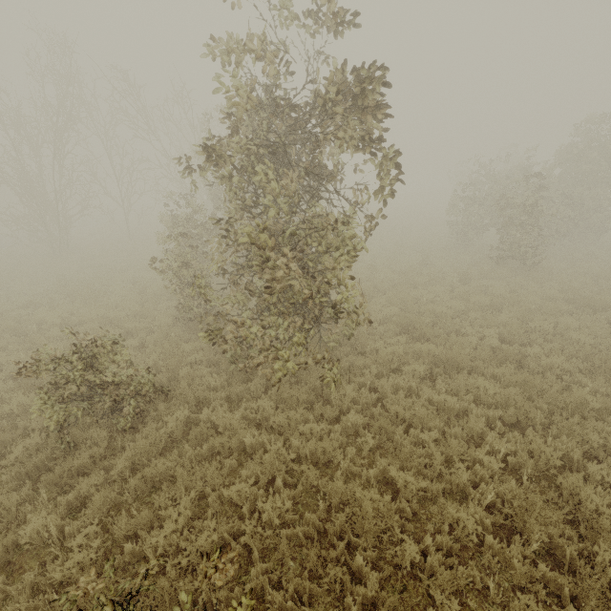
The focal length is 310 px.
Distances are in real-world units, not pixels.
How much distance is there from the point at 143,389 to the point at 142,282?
32.4 feet

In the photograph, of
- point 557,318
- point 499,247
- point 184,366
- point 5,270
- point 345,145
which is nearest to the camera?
point 345,145

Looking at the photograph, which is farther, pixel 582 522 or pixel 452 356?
pixel 452 356

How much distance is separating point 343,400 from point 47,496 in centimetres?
569

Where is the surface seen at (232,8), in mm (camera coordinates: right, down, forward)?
(-1136, -4628, 4754)

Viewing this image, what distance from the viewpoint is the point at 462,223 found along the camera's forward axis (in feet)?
64.3

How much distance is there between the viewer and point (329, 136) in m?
4.28

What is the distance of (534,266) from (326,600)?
54.6ft

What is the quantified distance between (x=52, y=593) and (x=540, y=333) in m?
12.3

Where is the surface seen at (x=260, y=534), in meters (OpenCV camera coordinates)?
(-0.69, 3.48, 4.64)

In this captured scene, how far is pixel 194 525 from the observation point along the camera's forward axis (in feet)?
15.0

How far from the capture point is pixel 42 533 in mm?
4582

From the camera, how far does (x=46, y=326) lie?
34.3 feet

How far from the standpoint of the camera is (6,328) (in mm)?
10969

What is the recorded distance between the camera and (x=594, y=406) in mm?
6250

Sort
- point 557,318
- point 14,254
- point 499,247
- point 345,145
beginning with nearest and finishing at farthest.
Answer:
point 345,145, point 557,318, point 499,247, point 14,254

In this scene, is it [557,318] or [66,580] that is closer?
[66,580]

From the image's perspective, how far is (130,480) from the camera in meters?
5.00

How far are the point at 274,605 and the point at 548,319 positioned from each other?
10.8 metres

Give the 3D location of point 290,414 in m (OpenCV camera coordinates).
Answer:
(-0.29, 2.18, 6.08)

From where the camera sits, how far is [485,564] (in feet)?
13.8

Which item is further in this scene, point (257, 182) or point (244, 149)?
point (257, 182)
